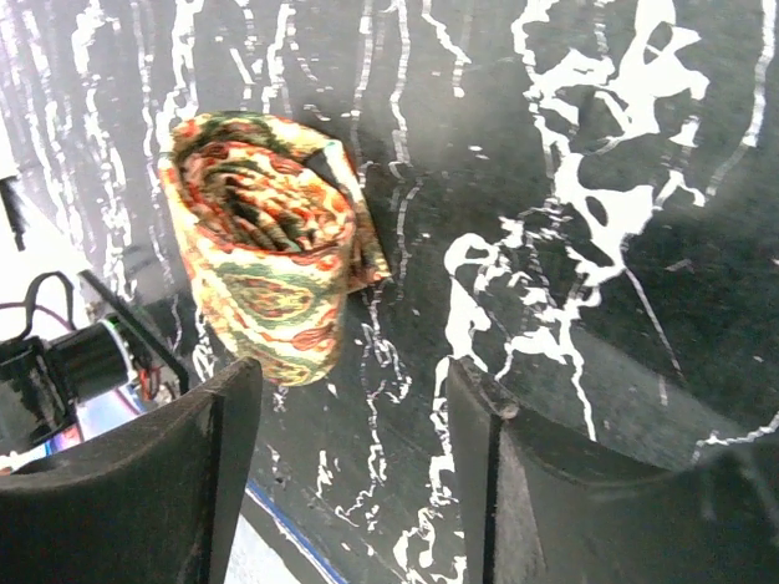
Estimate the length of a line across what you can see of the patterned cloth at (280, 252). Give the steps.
Real span: about 11.1 cm
Endpoints: (232, 112), (323, 376)
Span in pixels = sqrt((323 - 232)^2 + (376 - 112)^2) = 279 px
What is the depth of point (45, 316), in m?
0.586
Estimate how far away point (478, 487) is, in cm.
10.2
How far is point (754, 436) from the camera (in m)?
0.141
